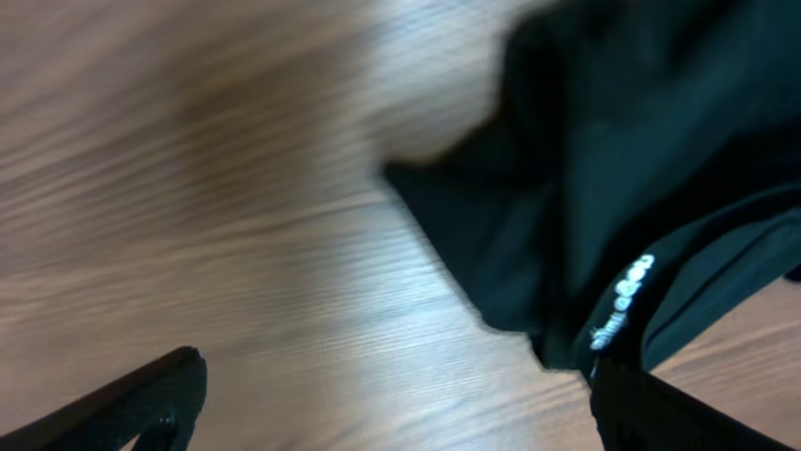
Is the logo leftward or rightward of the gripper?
For the logo, it's right.
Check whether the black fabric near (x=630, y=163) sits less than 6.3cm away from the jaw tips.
Nope.
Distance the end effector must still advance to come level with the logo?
8.1cm in the pointing direction.
